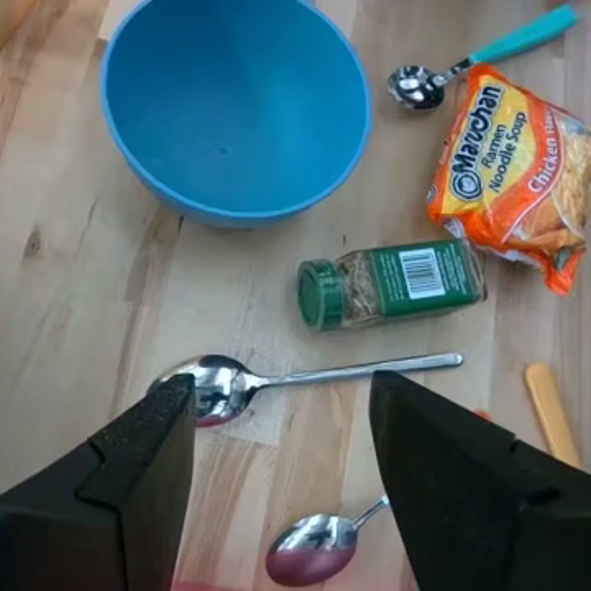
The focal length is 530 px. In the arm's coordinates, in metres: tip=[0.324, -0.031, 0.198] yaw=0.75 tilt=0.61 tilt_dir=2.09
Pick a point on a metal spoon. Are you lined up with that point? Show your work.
Metal spoon: pixel (314, 378)
Going straight down, the gripper lands at: (195, 419)
Gap right in the image ≈ 0.073 m
Gap up in the image ≈ 0.025 m
Image right, in the arm's axes = (cos(yaw), sin(yaw)) = (cos(0.75), sin(0.75)) = (0.732, 0.682)
Image up, in the arm's axes = (-sin(yaw), cos(yaw)) = (-0.682, 0.732)
Move = gap right × image right + gap up × image up = 0.073 × (0.732, 0.682) + 0.025 × (-0.682, 0.732) = (0.036, 0.068) m
Target = tip + move = (0.324, -0.031) + (0.036, 0.068) = (0.360, 0.037) m
Distance to move = √(0.036² + 0.068²) = 0.077 m
Lined up (within 0.02 m)? 0.077 ≥ 0.02, so no
